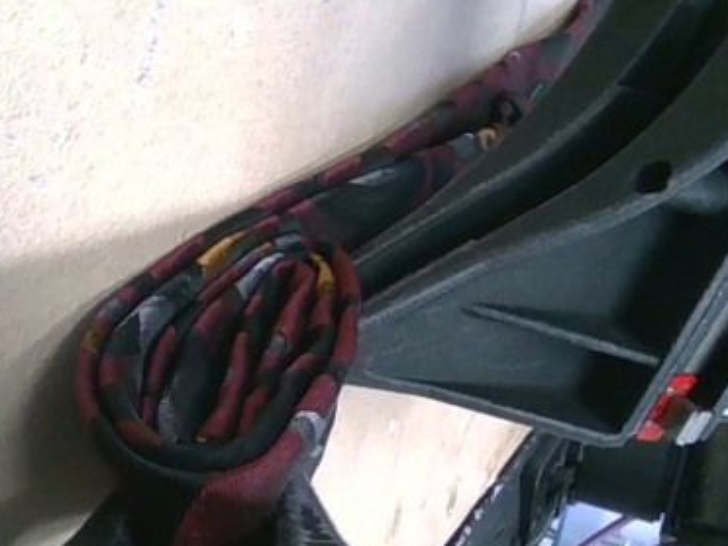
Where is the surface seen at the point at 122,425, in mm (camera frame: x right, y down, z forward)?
(-37, 23, 125)

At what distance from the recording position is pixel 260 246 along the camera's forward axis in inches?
6.87

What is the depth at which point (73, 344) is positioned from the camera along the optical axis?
0.466ft

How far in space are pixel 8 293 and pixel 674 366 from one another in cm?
14.5

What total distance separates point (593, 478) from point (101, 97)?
0.487 metres

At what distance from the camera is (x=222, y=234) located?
0.564ft

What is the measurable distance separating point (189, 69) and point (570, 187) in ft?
0.281

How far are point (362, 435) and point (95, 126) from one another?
0.160 meters

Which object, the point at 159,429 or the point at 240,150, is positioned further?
the point at 240,150

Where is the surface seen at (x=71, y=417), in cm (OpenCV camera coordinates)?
(-5.3, 2.6, 14.5)

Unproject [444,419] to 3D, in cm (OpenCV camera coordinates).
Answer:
(3.2, 6.0, 34.8)

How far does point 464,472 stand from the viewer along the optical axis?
0.394m

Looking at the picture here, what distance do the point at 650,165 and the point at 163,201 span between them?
4.00 inches

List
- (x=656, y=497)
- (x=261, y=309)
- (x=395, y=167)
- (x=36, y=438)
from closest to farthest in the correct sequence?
(x=36, y=438)
(x=261, y=309)
(x=395, y=167)
(x=656, y=497)

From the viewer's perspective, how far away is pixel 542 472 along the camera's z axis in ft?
1.642

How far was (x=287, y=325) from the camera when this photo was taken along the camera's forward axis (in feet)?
0.519

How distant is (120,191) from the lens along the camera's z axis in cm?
14.7

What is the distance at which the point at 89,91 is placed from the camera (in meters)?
0.136

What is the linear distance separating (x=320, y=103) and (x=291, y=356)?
0.252 ft

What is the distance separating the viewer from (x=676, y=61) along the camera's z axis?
20.9cm

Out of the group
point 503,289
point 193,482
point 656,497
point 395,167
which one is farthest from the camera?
point 656,497

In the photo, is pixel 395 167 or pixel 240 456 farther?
pixel 395 167

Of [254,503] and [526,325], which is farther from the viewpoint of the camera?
[526,325]
